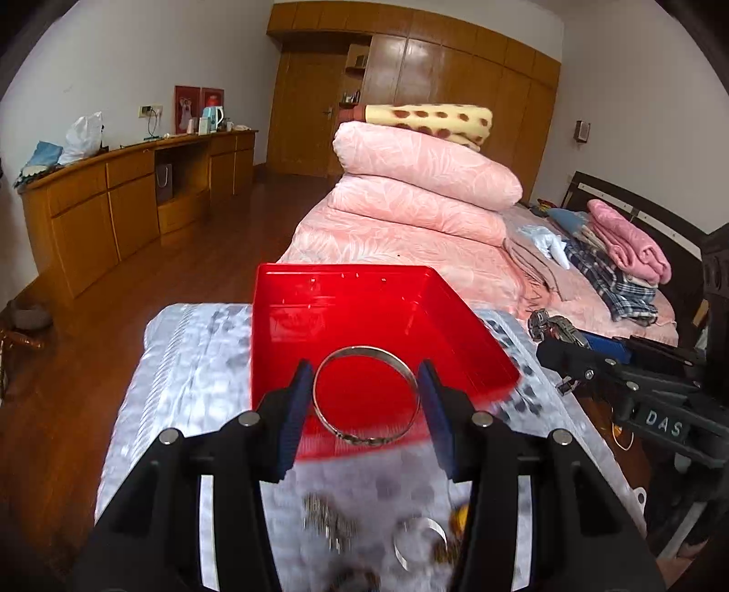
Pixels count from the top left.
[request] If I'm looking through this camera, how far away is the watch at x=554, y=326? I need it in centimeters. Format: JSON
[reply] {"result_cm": 14.9}
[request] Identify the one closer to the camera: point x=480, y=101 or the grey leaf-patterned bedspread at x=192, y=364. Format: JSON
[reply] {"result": "grey leaf-patterned bedspread at x=192, y=364"}
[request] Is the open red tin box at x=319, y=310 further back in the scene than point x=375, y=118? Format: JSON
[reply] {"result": false}
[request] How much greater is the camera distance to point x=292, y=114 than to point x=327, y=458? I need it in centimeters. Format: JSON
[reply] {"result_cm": 297.3}
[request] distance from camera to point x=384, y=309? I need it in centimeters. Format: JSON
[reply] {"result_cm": 41.7}
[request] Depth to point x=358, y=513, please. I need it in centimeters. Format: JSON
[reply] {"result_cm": 17.8}
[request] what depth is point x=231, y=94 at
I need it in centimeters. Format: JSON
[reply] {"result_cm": 215.3}
